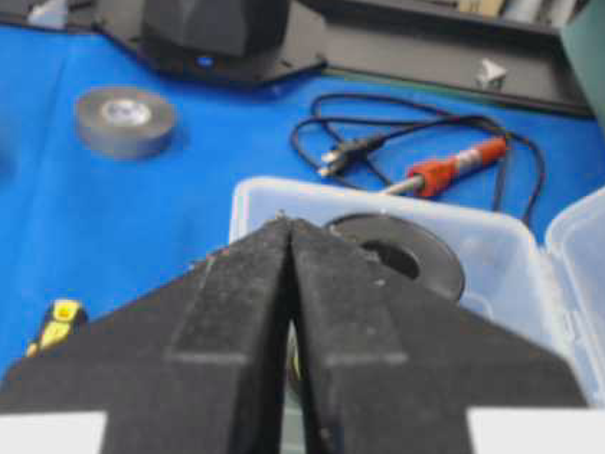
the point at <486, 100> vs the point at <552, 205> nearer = point at <552, 205>
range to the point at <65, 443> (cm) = 8.2
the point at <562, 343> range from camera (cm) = 46.4
